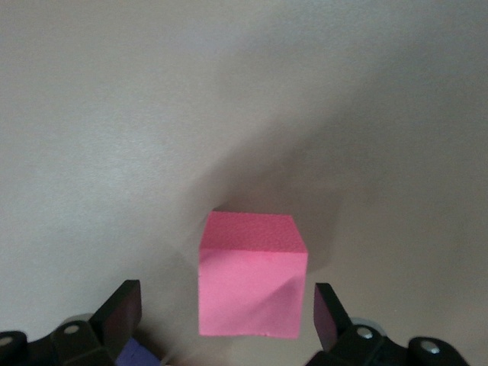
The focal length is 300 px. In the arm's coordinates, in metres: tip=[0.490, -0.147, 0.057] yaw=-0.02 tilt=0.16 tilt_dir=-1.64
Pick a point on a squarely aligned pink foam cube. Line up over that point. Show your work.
Squarely aligned pink foam cube: at (253, 253)
Going straight down, the gripper lands at: (228, 292)
Offset right in the image: about 0.015 m
Offset up in the image: about 0.024 m
Image right, in the arm's axes = (cos(yaw), sin(yaw)) = (cos(-0.02), sin(-0.02)) = (1.000, -0.020)
Image up, in the arm's axes = (-sin(yaw), cos(yaw)) = (0.020, 1.000)
Move = offset right * image right + offset up * image up = 0.015 * (1.000, -0.020) + 0.024 * (0.020, 1.000) = (0.015, 0.024) m
New position = tip + move = (0.490, -0.147) + (0.015, 0.024) = (0.505, -0.123) m
Length of the move = sqrt(0.015^2 + 0.024^2) = 0.028 m
Already lined up (within 0.02 m)? 0.028 >= 0.02, so no
